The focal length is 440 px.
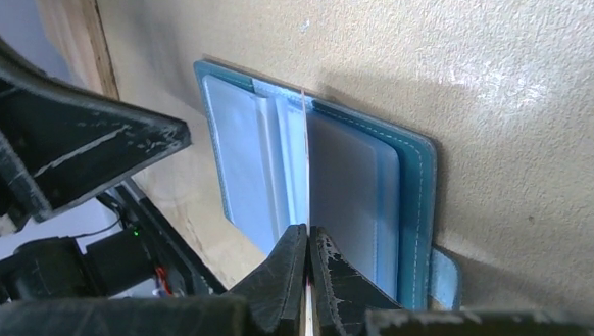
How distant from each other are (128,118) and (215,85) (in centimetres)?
5.1

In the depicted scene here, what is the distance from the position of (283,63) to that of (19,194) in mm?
143

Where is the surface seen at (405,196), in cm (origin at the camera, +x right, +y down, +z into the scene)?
(3.6, 0.9, 14.5)

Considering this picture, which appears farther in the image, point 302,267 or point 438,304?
point 438,304

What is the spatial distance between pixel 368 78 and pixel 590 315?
93 mm

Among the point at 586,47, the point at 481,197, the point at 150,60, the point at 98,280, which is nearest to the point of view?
the point at 586,47

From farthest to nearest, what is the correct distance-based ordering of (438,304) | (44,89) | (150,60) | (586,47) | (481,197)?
(150,60), (44,89), (438,304), (481,197), (586,47)

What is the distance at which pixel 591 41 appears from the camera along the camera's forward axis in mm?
89

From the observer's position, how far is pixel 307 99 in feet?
0.58

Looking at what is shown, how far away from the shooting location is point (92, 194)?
23.4cm

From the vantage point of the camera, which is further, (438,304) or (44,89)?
(44,89)

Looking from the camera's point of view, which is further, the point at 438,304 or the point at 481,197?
the point at 438,304

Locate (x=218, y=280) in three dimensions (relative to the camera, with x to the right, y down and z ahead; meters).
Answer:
(-0.068, 0.099, 0.394)

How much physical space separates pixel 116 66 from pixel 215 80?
0.21m

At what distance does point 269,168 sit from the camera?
21.0 centimetres

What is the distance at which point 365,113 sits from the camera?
153 mm

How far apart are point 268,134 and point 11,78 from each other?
0.398 feet

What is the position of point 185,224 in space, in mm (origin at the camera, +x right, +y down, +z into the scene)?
(-100, 50, 403)

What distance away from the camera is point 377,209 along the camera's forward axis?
0.15 metres

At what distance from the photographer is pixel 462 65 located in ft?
0.38

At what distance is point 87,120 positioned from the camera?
0.23 metres

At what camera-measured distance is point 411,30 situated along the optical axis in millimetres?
126

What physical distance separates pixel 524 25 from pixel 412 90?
3.9 cm
